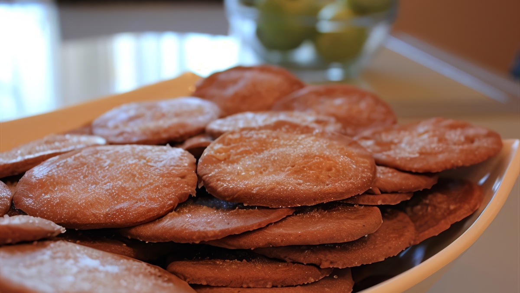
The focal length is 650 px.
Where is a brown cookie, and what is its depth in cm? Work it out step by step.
Location: (107, 185)
Edges: (14, 197), (195, 176)
Span in pixels = √((195 - 14)² + (197 - 176)²) = 182 px
Real span ≈ 7.2 cm
Depth = focal length · real span / span in pixels = 650 · 7.2 / 182 = 25.7 cm
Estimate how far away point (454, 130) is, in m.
0.303
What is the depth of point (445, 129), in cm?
30.4
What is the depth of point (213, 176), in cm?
25.3
